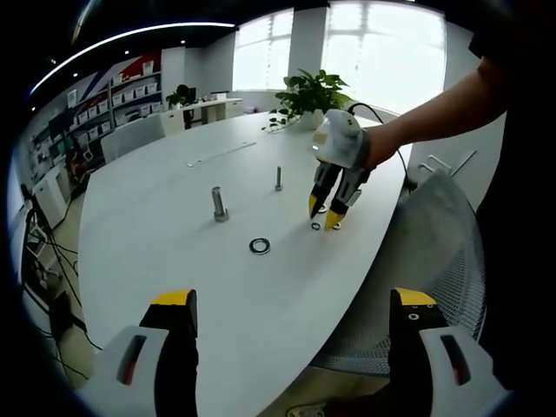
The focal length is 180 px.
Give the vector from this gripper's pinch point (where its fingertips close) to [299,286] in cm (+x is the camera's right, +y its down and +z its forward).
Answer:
(1.2, 4.6, 13.1)

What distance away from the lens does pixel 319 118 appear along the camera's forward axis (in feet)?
2.994

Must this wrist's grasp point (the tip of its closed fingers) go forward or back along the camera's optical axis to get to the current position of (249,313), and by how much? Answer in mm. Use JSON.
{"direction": "forward", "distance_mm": 93}

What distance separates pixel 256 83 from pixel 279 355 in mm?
4017

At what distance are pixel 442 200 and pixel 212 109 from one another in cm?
351.6

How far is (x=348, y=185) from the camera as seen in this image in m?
0.272

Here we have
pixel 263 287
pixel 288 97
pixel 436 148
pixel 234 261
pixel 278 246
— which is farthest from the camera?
pixel 436 148

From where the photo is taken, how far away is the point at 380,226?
35.5 centimetres

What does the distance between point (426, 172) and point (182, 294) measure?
1685 mm

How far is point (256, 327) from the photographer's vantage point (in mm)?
194

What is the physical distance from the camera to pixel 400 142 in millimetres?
246

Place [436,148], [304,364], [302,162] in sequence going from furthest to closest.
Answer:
[436,148], [302,162], [304,364]

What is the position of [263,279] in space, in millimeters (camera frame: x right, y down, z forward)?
(-35, 96, 252)

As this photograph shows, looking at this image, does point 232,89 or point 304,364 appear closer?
point 304,364

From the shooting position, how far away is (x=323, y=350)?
0.177m

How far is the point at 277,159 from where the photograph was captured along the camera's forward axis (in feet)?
1.938

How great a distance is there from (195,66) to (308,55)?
334.0 cm

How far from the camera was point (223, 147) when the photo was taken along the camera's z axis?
677mm

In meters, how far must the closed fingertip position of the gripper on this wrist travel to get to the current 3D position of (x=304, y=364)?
0.126

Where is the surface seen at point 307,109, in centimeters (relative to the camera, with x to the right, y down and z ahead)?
(10.5, -55.0, 86.4)

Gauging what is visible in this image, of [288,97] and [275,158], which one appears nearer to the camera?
[275,158]

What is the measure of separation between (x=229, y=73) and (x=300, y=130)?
378.0cm

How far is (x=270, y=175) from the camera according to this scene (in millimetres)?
493

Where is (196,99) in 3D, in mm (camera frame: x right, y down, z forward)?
(-1812, -2244, 2815)

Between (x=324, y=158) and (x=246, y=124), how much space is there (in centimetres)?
96.6

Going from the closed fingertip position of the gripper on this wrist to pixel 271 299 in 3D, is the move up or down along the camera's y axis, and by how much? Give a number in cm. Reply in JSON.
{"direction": "down", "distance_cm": 5.8}

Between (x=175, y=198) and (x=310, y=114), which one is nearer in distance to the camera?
(x=175, y=198)
